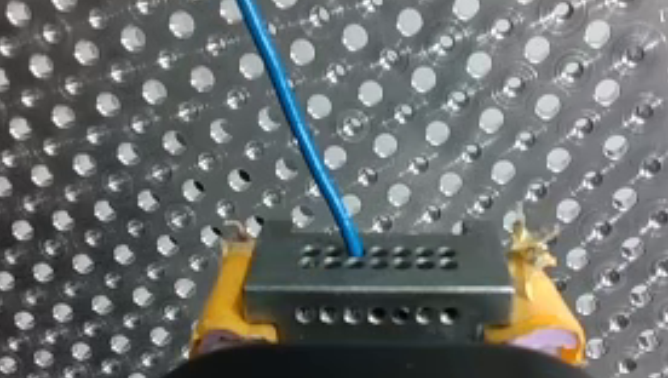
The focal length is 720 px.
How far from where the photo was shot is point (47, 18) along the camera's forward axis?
28.0cm

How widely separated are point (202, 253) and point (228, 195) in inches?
1.17

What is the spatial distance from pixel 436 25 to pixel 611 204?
9.1 cm

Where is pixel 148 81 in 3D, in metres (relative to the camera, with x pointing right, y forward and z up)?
(-0.069, 0.280, 0.040)

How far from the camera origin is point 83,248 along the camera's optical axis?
313mm

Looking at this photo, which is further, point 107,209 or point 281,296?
point 107,209

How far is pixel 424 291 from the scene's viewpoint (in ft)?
0.37

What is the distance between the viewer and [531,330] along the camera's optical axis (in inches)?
4.53

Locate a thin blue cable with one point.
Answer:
[284, 95]

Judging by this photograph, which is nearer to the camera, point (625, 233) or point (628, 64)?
point (628, 64)

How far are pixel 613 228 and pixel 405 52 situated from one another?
10.0 cm

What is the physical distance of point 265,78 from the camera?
0.888ft

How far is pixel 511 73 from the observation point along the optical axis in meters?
0.25

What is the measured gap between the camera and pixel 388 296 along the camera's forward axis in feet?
0.38

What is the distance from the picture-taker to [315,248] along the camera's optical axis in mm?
126

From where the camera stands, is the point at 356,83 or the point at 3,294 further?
the point at 3,294

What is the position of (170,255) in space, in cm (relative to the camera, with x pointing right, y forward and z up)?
(-6.8, 30.6, -2.8)

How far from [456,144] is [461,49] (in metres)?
0.03
